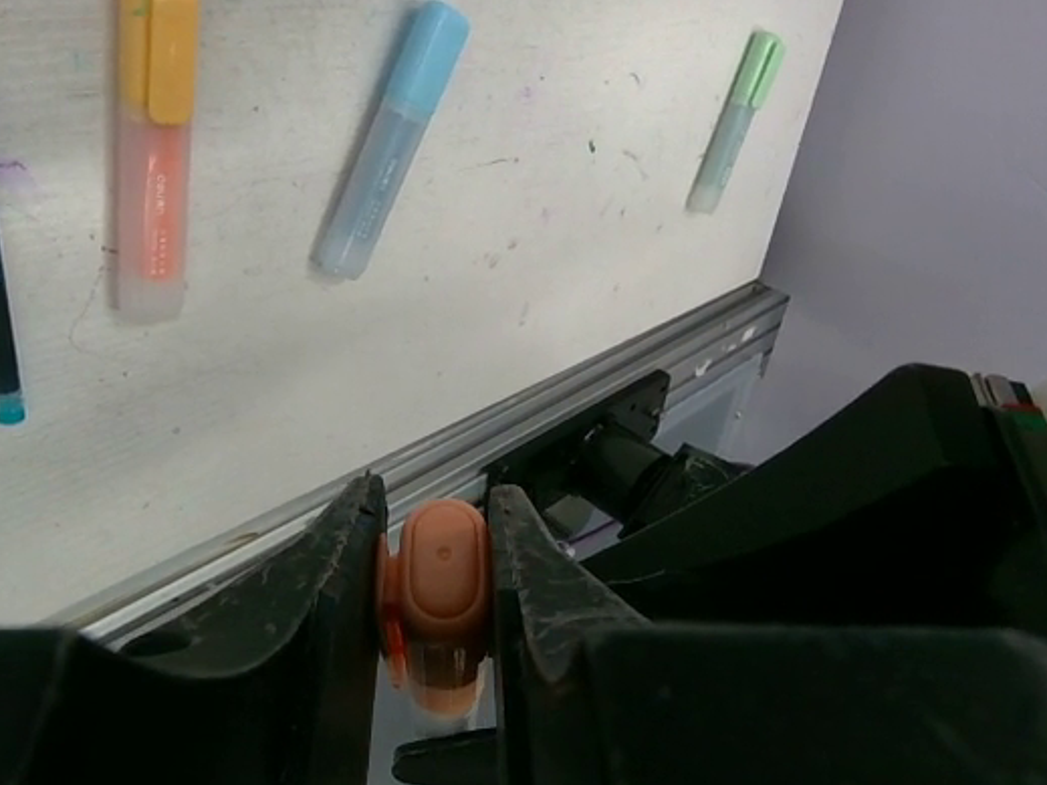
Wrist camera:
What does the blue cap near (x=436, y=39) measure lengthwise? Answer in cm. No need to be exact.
4 cm

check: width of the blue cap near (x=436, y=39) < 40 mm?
yes

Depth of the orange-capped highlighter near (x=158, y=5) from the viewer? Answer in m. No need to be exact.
0.24 m

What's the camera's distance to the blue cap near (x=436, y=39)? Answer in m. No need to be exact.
0.32 m

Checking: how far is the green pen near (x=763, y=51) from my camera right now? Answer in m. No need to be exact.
0.51 m

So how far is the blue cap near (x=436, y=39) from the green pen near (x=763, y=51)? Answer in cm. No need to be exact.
29 cm

